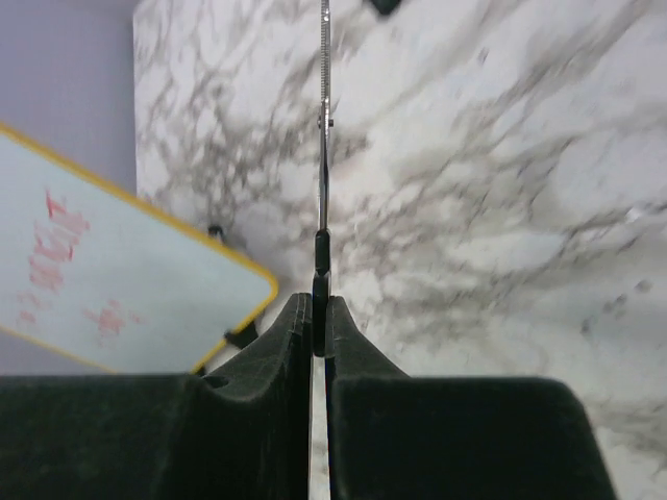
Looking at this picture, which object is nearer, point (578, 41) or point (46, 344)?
point (578, 41)

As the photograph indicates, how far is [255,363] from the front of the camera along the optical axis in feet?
0.280

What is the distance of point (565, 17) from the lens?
22.7 centimetres

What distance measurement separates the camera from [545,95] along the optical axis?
0.235 meters

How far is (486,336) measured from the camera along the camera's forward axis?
0.266 m

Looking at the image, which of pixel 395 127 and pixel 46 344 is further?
pixel 46 344

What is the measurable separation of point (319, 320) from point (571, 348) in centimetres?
17.1

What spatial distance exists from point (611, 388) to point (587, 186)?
0.109 m

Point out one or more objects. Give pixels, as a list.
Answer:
- scissors (324,156)

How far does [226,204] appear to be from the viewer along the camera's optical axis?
19.59 inches

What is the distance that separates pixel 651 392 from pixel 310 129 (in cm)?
31.8

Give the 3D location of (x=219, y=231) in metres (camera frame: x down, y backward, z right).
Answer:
(-0.026, -0.506, -0.145)

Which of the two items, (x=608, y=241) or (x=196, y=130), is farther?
(x=196, y=130)

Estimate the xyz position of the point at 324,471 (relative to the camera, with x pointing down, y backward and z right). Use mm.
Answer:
(207, -385, -11)

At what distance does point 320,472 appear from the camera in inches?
15.33

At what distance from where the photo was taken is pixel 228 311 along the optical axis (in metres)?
0.419

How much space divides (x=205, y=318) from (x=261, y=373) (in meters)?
0.377

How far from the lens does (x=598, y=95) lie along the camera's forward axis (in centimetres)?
21.7
